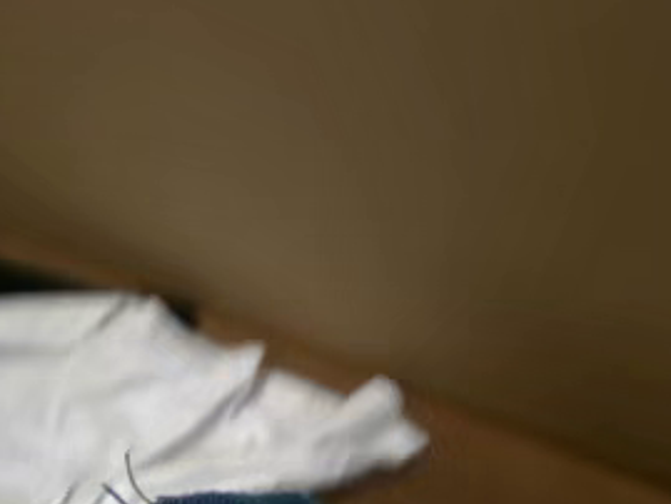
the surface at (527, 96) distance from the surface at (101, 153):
27 centimetres
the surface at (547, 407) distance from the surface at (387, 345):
12 centimetres
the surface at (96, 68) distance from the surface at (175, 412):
22 centimetres
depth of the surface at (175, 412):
53 centimetres
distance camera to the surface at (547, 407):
58 centimetres
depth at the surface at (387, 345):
58 centimetres
